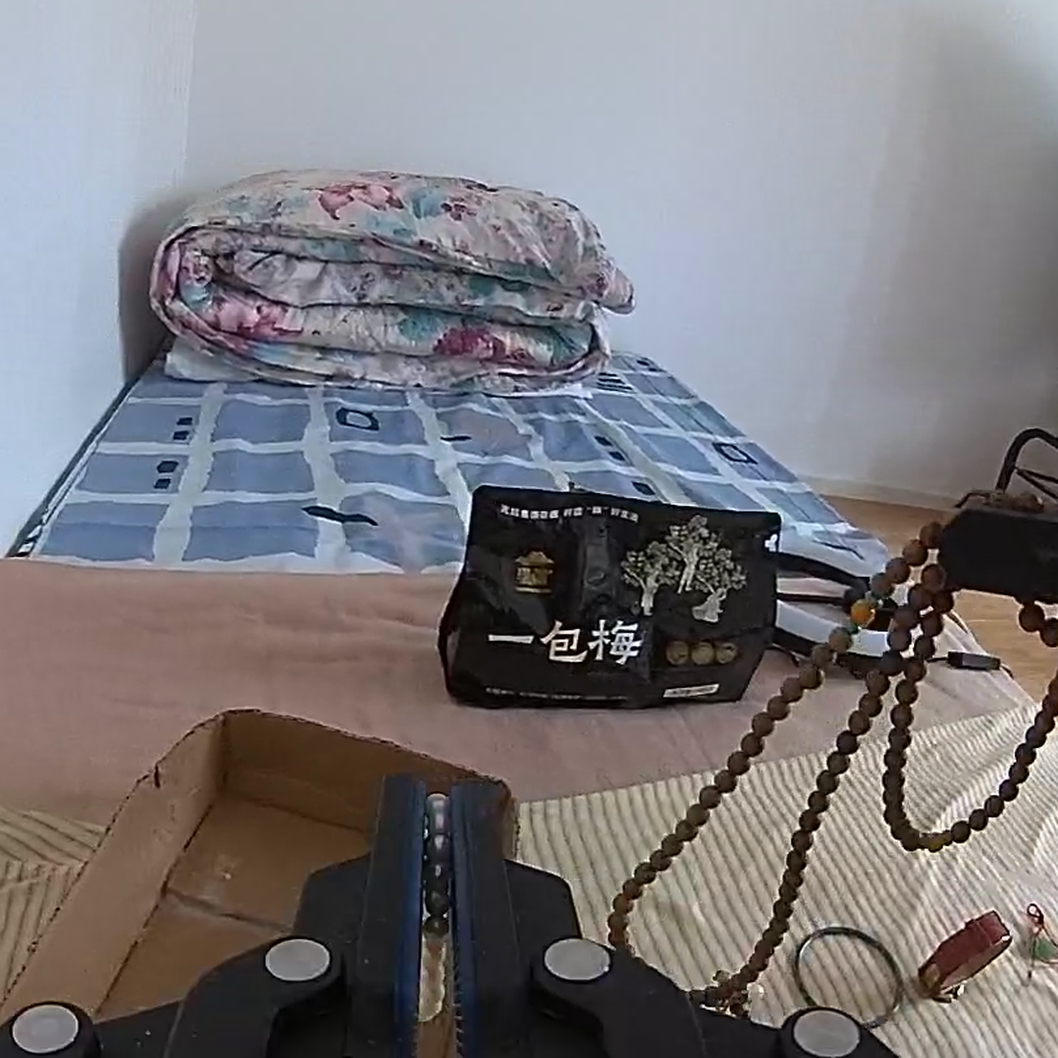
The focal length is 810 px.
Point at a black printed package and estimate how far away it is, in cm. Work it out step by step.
Position in the image: (583, 594)
Endpoints: (602, 705), (615, 496)
Span in the image = √((615 - 602)² + (705 - 496)²) = 209 px
Physical span ≈ 14.7 cm
Depth = focal length · physical span / span in the image = 810 · 14.7 / 209 = 57.0 cm
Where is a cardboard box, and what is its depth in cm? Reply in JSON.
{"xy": [199, 871], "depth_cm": 38.6}
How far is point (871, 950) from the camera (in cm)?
38.6
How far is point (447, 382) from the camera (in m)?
1.246
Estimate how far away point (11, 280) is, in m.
0.633
